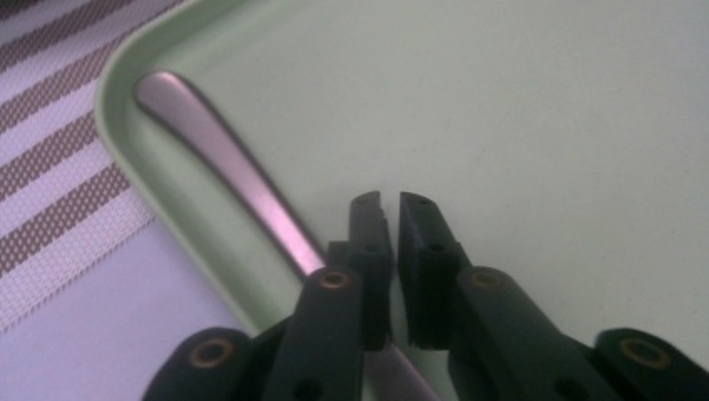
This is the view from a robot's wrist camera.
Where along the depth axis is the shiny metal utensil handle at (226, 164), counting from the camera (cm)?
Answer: 12.1 cm
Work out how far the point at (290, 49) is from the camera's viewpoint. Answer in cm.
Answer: 13.7 cm
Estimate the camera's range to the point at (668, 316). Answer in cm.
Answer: 11.5 cm
